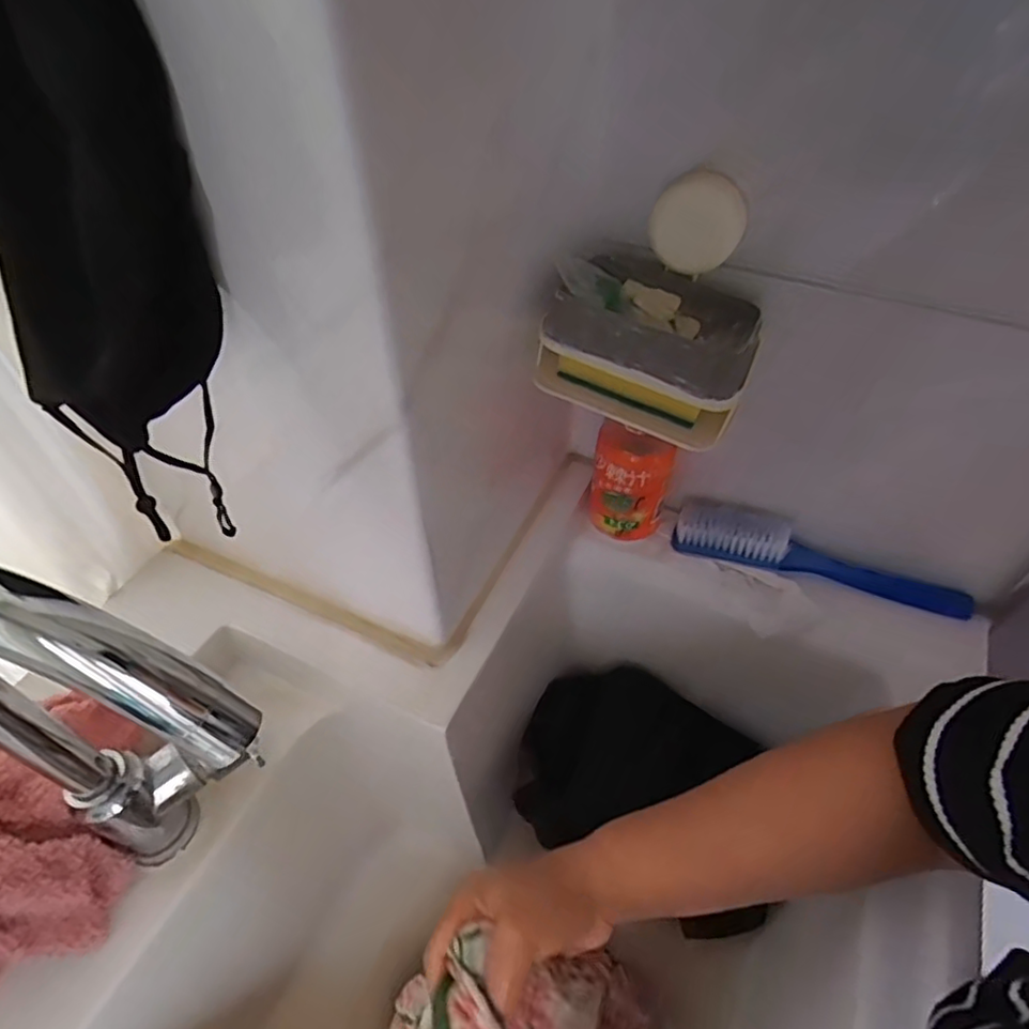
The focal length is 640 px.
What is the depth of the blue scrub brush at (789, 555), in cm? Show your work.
Opposite edges: (674, 528), (975, 601)
True size across the view ≈ 25.5 cm
Size in pixels = sqrt((975 - 674)^2 + (601 - 528)^2) = 310 px
Depth = focal length * true size / size in pixels = 640 * 25.5 / 310 = 52.6 cm
